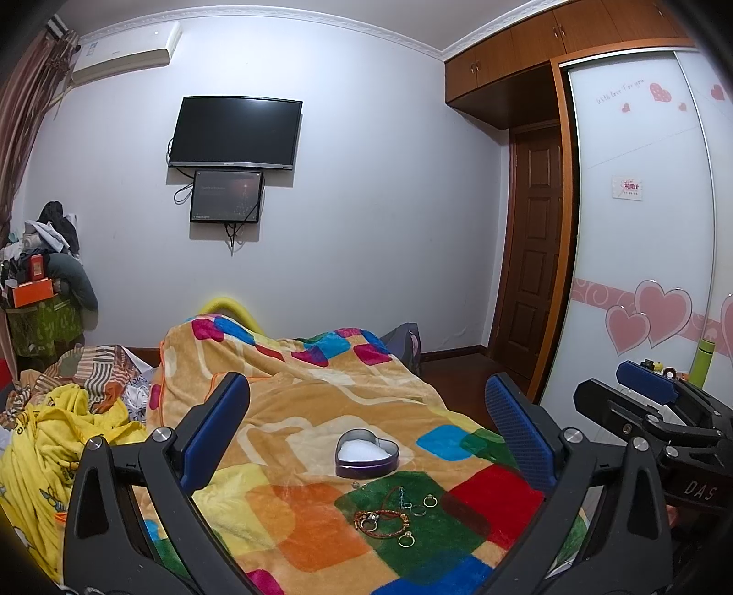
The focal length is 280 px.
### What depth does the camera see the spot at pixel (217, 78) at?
1131 millimetres.

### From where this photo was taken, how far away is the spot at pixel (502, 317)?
2170 millimetres.

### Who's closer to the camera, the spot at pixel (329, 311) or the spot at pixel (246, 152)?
The spot at pixel (246, 152).

